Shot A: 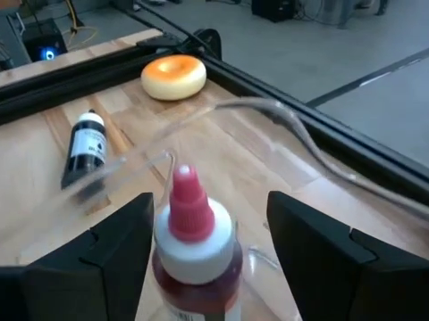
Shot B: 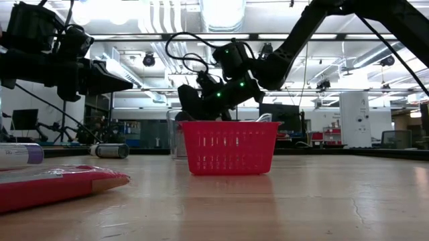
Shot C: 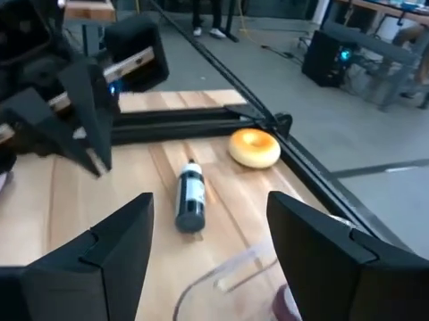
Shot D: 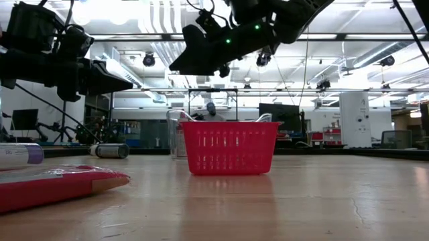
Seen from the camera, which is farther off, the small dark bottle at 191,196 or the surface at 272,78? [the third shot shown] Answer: the surface at 272,78
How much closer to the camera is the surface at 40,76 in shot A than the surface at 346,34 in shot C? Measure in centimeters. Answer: 280.7 cm
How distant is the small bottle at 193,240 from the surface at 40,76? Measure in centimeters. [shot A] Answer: 40.6 cm
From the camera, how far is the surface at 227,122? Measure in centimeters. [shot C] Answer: 53.1 cm
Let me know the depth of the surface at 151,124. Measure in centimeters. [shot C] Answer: 49.8 cm
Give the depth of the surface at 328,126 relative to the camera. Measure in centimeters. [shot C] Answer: 262.2 cm
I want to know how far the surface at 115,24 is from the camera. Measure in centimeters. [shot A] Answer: 334.6 cm
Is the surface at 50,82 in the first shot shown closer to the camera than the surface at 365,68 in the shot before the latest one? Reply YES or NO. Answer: YES
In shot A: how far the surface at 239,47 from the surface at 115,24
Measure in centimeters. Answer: 162.8 cm
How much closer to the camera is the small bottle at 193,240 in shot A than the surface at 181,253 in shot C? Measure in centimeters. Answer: 22.4 cm
